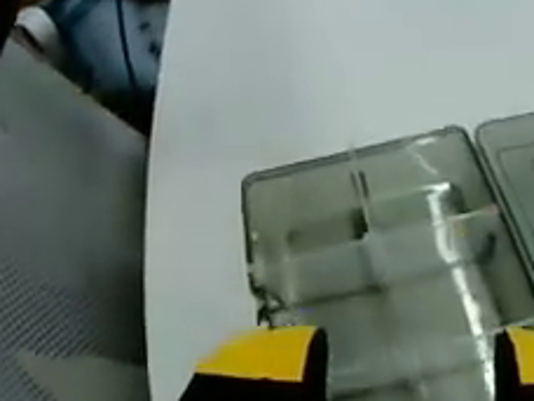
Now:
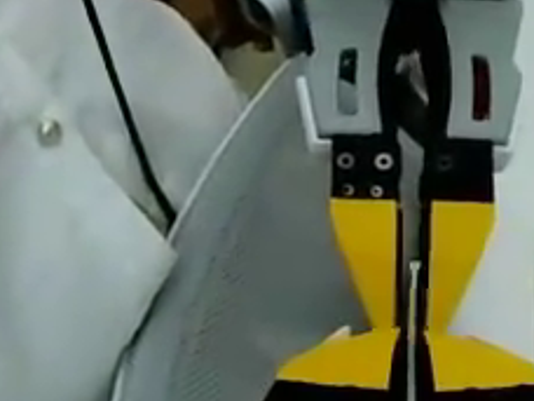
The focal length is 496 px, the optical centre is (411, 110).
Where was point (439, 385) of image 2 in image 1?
on the gripper
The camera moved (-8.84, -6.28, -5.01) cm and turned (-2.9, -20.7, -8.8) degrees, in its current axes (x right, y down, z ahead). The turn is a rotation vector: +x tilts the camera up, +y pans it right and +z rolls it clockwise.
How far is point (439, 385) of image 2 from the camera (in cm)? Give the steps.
Match in image 1: it moves with the camera, so can't triangulate
Depth by eye ≈ 8.2 cm
